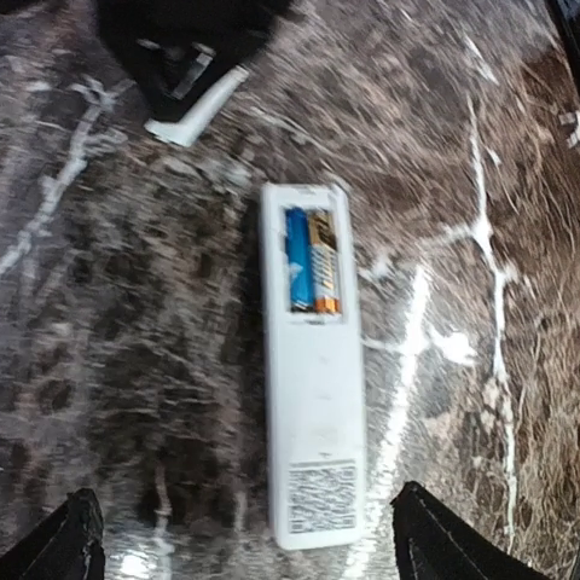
Input: Measuring distance in pixels from the image's bottom edge, which of the slim white rectangular remote control at (315, 393) or the QR code at (324, 492) is closer?
Output: The QR code.
Input: With a dark bar growing down from the image's top, would the slim white rectangular remote control at (315, 393) stay uncovered longer than the QR code at (324, 492)?
Output: No.
